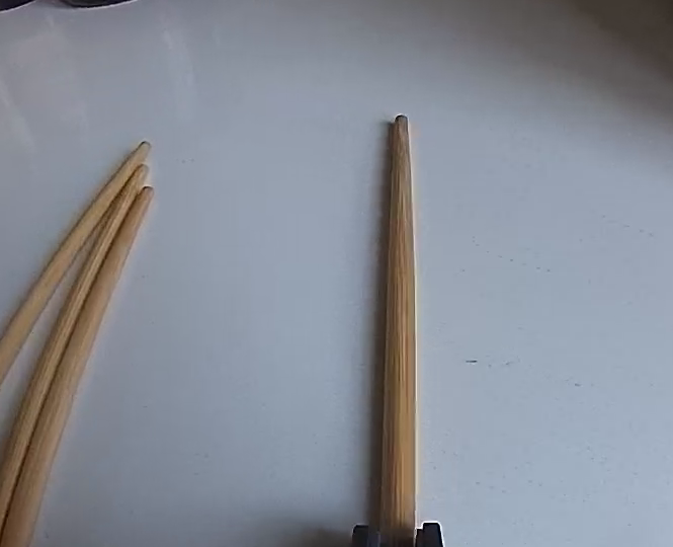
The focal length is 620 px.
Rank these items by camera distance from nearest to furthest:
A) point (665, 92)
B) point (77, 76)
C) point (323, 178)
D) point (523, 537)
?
point (523, 537), point (323, 178), point (665, 92), point (77, 76)

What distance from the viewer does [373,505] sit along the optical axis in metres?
0.126

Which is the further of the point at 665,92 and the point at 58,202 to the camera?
the point at 665,92

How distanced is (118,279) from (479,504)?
117 mm

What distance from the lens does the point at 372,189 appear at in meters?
0.190

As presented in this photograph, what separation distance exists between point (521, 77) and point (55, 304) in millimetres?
187

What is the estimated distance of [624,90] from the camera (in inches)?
9.00

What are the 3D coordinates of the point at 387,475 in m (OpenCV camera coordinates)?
(0.011, 0.043, 0.127)

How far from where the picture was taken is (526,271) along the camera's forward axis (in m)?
0.166

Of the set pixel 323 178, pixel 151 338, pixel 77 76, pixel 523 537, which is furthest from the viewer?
pixel 77 76

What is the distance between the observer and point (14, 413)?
0.147m

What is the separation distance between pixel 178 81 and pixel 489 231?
5.70 inches

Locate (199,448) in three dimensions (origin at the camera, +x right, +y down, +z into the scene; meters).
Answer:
(-0.032, 0.039, 0.137)

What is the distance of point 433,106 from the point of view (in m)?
0.219

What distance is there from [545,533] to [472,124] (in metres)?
0.143

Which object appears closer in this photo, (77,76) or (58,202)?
(58,202)

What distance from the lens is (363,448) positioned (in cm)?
13.5

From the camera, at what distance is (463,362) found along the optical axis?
14.8cm

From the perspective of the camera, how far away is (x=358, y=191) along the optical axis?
190 mm

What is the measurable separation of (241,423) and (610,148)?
155 mm

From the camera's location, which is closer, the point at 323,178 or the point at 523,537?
the point at 523,537

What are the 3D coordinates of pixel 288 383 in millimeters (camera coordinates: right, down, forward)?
(-11, 26, 147)

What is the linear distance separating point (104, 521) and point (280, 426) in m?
0.047
